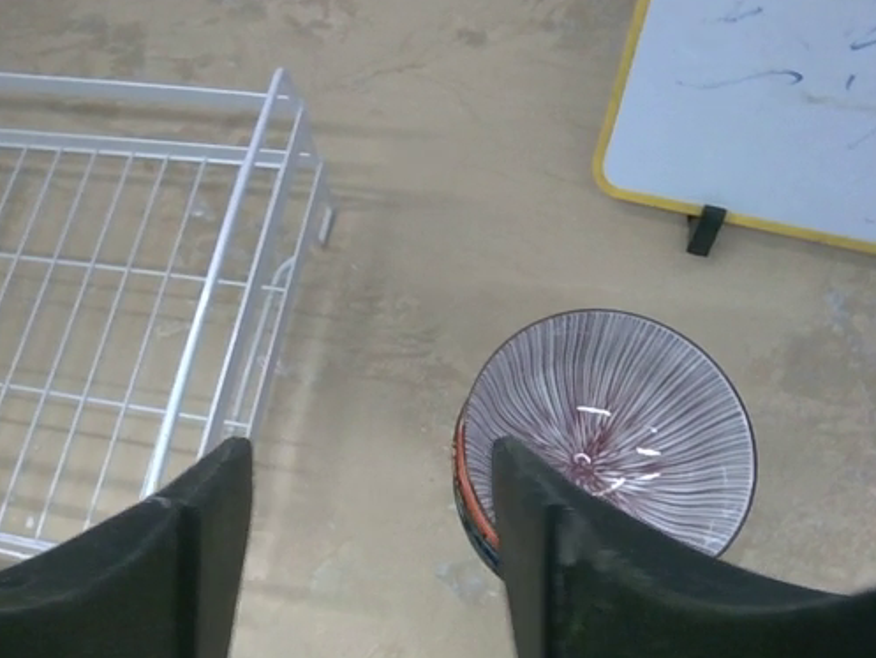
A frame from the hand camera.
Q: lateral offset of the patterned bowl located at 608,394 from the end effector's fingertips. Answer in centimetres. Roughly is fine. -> 10 centimetres to the right
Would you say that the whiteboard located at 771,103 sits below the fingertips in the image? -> No
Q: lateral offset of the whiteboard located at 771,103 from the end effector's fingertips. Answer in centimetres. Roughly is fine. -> 22 centimetres to the right
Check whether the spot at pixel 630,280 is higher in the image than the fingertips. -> Yes
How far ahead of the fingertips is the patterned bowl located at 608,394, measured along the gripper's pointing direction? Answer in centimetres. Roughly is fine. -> About 10 centimetres
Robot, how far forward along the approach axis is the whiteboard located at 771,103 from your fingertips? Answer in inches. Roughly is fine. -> About 11 inches
